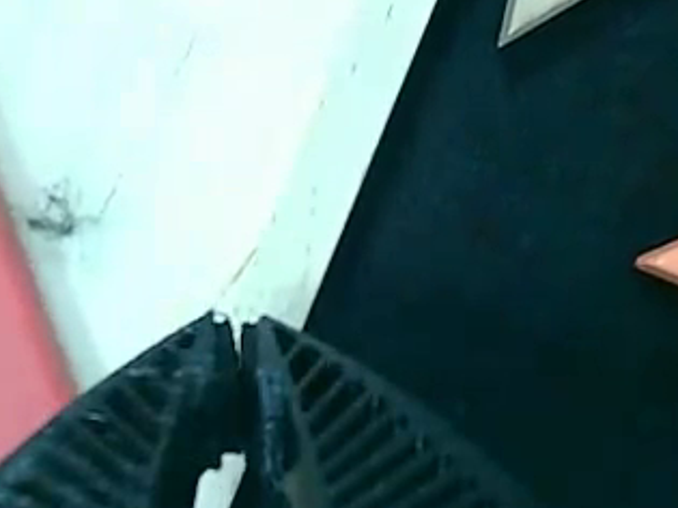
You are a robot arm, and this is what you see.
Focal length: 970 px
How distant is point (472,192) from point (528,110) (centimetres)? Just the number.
1.6
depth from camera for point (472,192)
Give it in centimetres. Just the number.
15.3
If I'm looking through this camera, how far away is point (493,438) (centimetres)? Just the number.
15.3
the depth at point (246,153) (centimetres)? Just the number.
15.1
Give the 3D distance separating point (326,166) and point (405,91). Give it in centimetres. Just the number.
1.8
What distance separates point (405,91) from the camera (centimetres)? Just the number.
15.3
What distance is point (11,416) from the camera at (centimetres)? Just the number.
14.5
